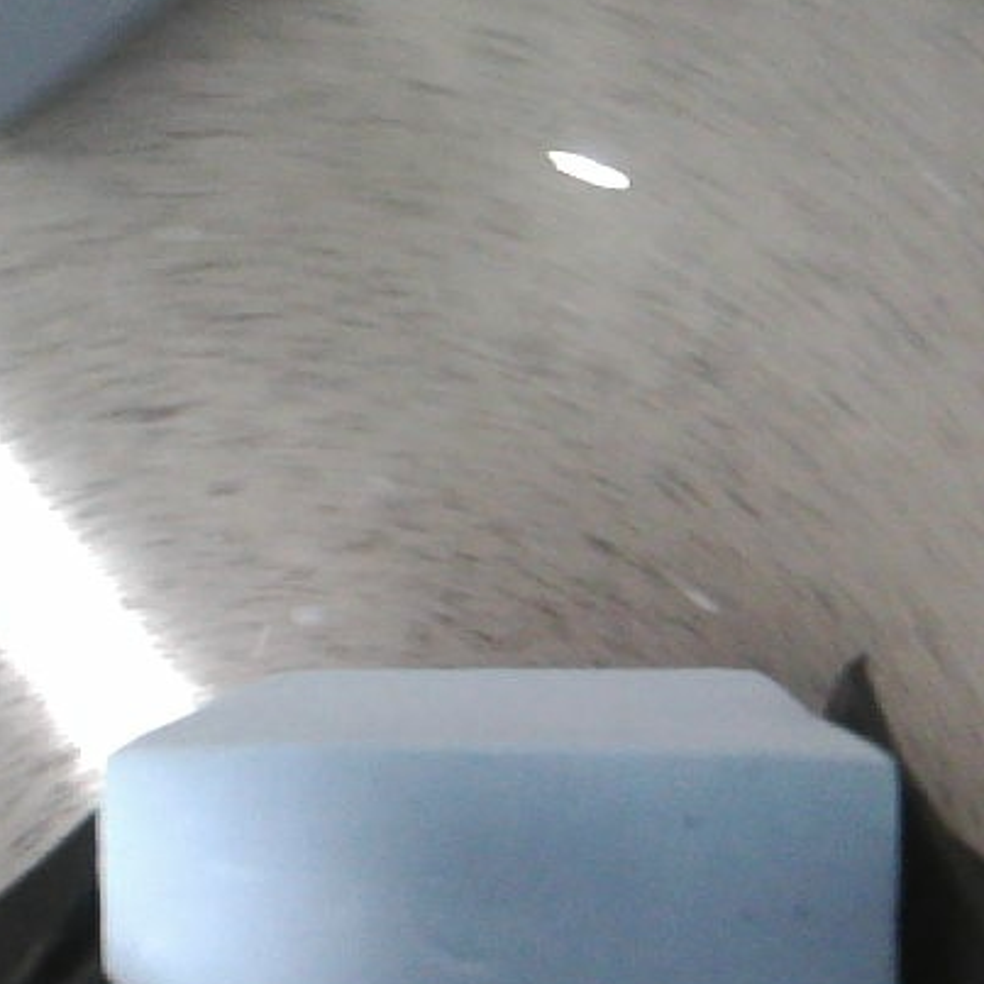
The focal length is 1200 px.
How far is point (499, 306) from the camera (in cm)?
22.4
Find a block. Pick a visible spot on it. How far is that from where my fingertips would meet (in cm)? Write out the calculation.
Where the fingertips would meet: at (501, 848), depth ≈ 11.7 cm
Block: at (496, 899), depth ≈ 9.0 cm
Ahead = object depth − fingertip depth = 9.0 − 11.7 = -2.7 cm
Right of the fingertips ≈ -0.1 cm
Down from the fingertips ≈ -0.4 cm
Straight-line distance = √(ahead² + right² + down²) = √((-2.7)² + (-0.1)² + (-0.4)²) = 2.7 cm
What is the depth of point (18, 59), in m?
0.22
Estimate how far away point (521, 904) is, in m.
0.09
